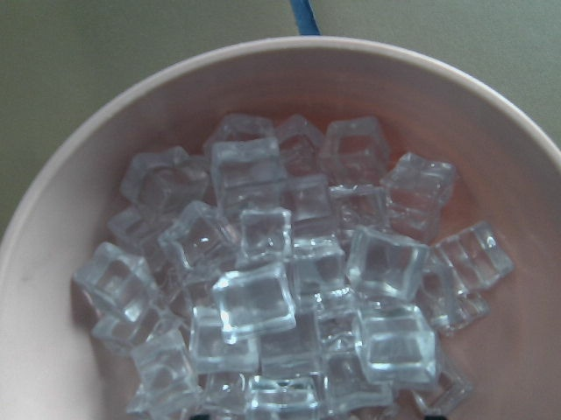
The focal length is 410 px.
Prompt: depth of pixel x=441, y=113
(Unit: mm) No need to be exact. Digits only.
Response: 139

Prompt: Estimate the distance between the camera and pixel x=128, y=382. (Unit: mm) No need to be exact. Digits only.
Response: 180

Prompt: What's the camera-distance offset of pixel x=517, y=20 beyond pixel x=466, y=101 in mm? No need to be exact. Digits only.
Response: 88

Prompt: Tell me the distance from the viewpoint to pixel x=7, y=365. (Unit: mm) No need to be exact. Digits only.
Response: 128

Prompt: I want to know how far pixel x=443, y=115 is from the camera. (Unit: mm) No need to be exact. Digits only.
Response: 140

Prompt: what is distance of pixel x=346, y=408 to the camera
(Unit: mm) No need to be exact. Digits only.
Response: 166

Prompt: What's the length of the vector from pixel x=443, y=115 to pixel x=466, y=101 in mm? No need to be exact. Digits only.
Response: 14

